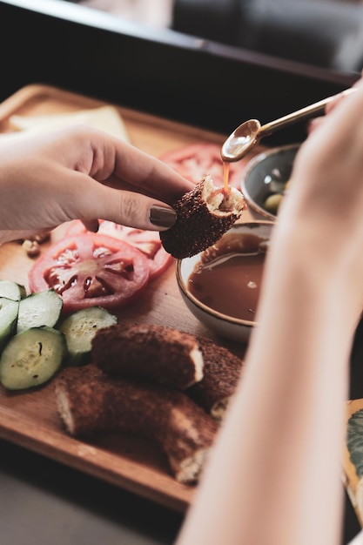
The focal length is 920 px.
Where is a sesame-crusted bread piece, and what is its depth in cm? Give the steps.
Pixel: (137, 416)
Edges: (55, 383), (211, 444)
Size in pixels = √((211 − 55)² + (444 − 383)²) = 168 px
True size ≈ 9.1 cm
Distance from the camera = focal length × true size / size in pixels = 920 × 9.1 / 168 = 49.8 cm
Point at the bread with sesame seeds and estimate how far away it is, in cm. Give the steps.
Pixel: (202, 218)
Edges: (168, 252), (234, 187)
Size in pixels = √((234 − 168)² + (252 − 187)²) = 93 px
True size ≈ 5.6 cm
Distance from the camera = focal length × true size / size in pixels = 920 × 5.6 / 93 = 55.4 cm
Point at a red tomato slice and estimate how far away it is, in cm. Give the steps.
Pixel: (90, 272)
Edges: (30, 271), (148, 272)
Size in pixels = √((148 − 30)² + (272 − 271)²) = 118 px
True size ≈ 7.9 cm
Distance from the camera = focal length × true size / size in pixels = 920 × 7.9 / 118 = 61.6 cm
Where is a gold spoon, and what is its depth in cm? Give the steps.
Pixel: (258, 132)
Edges: (220, 153), (354, 87)
Size in pixels = √((354 − 220)² + (153 − 87)²) = 149 px
True size ≈ 9.5 cm
Distance from the camera = focal length × true size / size in pixels = 920 × 9.5 / 149 = 58.7 cm
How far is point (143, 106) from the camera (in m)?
0.80
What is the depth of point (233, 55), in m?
0.73
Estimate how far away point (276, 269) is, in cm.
36.9
